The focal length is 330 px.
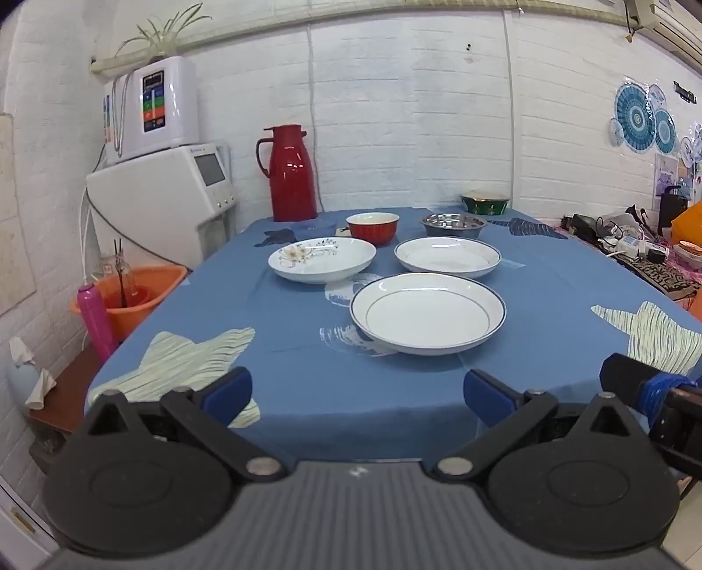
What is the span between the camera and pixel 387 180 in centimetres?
104.2

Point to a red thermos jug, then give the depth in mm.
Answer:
[290, 173], 911 mm

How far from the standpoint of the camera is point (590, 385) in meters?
0.27

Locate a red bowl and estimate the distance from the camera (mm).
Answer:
[373, 227], 631 mm

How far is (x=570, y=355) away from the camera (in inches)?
12.05

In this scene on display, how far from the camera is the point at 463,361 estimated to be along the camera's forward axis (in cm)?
32.0

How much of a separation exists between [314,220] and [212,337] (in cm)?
63.5

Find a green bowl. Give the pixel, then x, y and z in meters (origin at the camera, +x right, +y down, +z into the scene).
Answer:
[484,203], at (0.369, -0.266, 0.920)

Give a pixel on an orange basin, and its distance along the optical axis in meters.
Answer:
(131, 297), 0.762 meters

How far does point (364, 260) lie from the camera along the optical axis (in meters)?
0.56

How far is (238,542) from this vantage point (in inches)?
1.49

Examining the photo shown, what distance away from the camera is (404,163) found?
3.344 ft

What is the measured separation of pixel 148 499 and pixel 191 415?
3.5cm

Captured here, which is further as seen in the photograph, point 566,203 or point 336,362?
point 566,203

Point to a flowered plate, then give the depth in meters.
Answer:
[323, 258], 0.602 meters

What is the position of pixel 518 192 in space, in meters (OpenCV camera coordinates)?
(0.568, -0.362, 1.062)

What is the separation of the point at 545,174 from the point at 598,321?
902 millimetres

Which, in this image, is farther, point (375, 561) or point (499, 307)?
point (499, 307)

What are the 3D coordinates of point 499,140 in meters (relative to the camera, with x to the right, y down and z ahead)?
(0.478, -0.529, 0.986)

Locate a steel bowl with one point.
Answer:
[454,225]

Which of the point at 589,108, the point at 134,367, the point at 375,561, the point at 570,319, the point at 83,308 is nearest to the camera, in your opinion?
the point at 375,561

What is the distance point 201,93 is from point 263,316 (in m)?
0.93

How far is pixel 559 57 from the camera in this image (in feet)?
2.72
